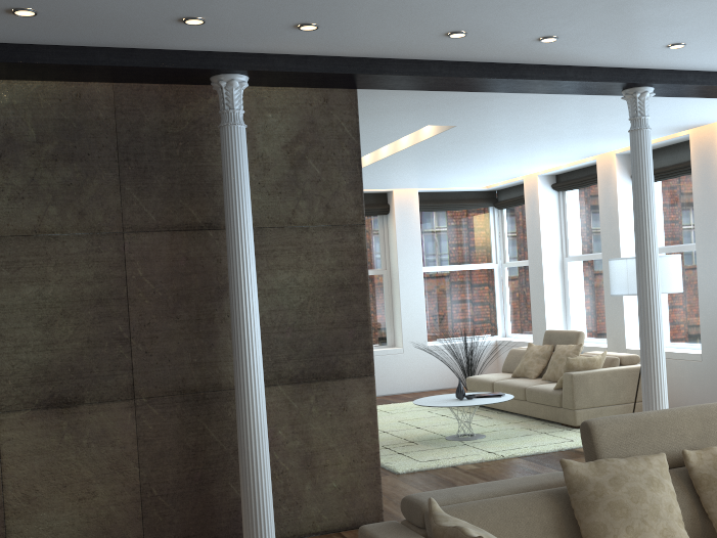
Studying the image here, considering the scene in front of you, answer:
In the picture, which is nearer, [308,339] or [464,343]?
[308,339]

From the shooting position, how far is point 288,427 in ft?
19.1

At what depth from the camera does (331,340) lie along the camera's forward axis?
594cm

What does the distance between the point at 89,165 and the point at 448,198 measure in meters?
8.97

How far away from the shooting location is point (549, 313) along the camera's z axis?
40.7ft

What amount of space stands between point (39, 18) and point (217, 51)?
1.06 metres

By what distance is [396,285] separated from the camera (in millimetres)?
13470

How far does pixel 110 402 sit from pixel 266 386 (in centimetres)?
94

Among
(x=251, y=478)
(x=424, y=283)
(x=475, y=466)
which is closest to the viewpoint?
(x=251, y=478)

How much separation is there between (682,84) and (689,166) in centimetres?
361

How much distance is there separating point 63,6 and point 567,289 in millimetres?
9214

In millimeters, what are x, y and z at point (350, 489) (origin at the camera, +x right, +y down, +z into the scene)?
(-54, 1450, 5930)

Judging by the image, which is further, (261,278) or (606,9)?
(261,278)

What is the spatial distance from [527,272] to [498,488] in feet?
32.6

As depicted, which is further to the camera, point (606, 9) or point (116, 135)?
point (116, 135)

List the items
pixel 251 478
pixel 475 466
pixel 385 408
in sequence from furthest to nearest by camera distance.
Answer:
pixel 385 408 → pixel 475 466 → pixel 251 478

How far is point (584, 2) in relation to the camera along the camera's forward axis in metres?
4.72

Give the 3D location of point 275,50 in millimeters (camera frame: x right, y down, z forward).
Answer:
(-479, -1270, 5378)

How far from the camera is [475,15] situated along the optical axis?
487cm

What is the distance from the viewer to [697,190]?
933 centimetres

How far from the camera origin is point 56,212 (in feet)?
17.8

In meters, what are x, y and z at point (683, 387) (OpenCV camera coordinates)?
(3.54, 1.29, 9.66)

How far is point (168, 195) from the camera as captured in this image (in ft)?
18.5
